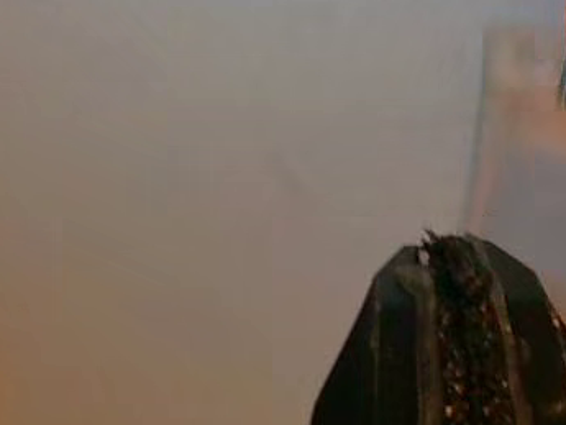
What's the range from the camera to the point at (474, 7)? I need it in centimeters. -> 13.4
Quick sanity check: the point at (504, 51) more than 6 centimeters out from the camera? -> yep
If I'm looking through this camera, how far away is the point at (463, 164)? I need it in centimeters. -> 14.3
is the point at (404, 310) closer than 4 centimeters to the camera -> nope
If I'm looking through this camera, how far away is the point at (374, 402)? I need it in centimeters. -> 7.1
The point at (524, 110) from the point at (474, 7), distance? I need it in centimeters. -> 2.4
